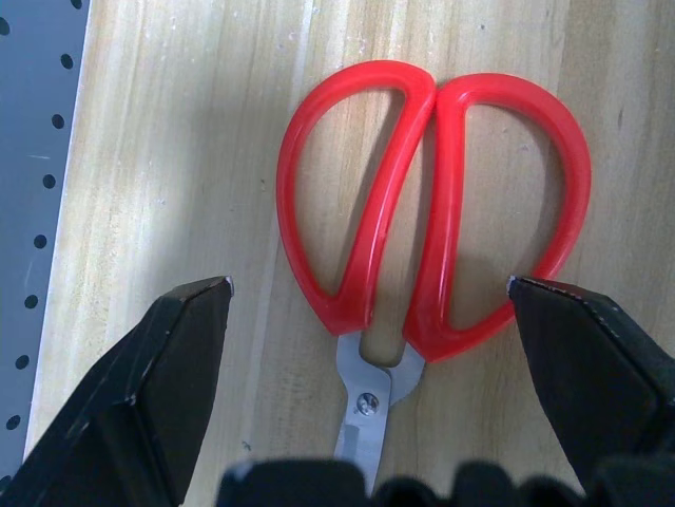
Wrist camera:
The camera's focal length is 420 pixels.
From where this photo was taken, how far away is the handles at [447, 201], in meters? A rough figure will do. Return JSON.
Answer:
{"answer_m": 0.12}
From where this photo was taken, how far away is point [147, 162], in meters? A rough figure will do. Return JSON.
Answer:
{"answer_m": 0.16}
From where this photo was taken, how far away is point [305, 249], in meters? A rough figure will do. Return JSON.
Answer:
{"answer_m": 0.14}
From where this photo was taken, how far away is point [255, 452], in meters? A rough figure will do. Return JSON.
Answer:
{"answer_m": 0.14}
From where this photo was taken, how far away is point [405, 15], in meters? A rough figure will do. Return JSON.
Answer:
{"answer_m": 0.13}
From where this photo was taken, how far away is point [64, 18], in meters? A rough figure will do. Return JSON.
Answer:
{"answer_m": 0.16}
